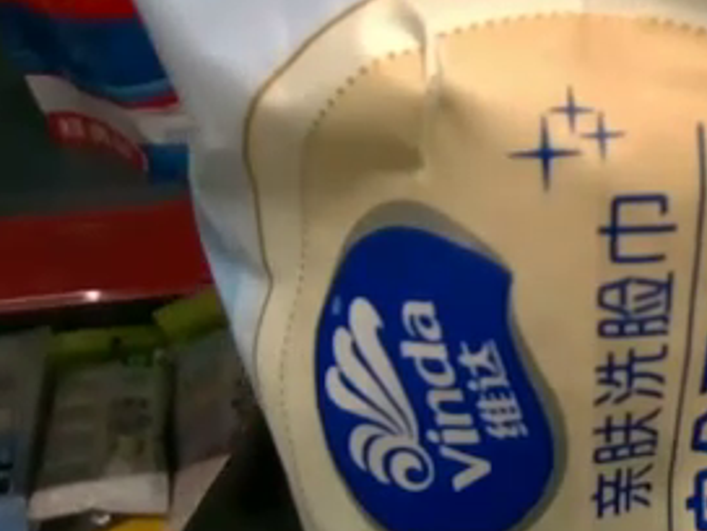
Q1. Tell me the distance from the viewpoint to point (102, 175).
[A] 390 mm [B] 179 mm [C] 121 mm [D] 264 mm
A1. A

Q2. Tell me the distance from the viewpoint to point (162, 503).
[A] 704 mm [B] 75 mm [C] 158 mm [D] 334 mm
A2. A

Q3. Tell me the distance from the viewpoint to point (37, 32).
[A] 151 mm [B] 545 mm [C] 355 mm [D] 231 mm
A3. C

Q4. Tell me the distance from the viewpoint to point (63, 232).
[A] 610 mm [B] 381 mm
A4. B

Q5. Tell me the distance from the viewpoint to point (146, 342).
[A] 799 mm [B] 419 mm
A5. A

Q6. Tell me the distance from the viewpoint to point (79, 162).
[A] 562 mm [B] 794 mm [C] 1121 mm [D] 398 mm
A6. D

